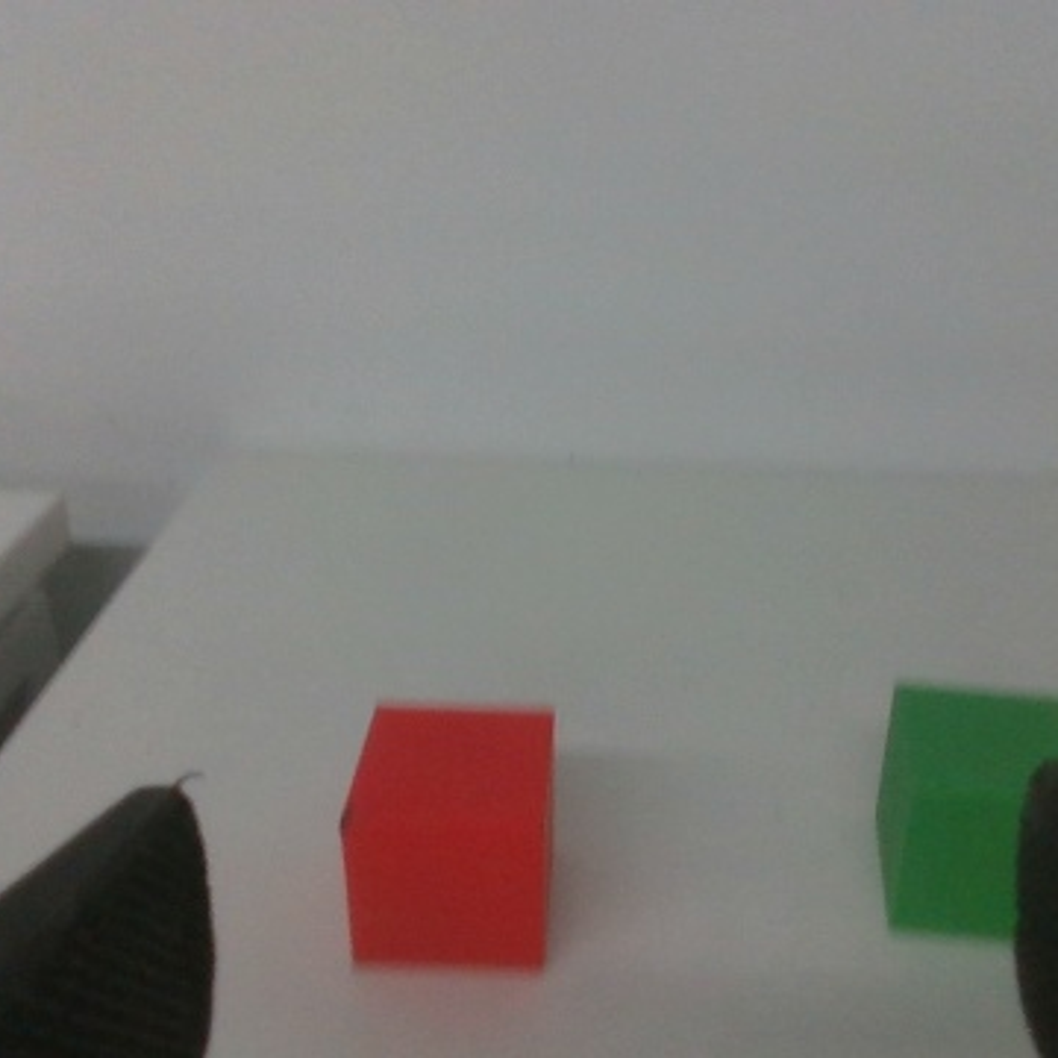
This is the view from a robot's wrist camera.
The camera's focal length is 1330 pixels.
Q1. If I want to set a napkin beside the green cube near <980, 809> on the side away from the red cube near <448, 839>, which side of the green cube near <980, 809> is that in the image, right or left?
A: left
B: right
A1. B: right

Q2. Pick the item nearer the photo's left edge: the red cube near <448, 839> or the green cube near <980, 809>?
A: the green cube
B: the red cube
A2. B: the red cube

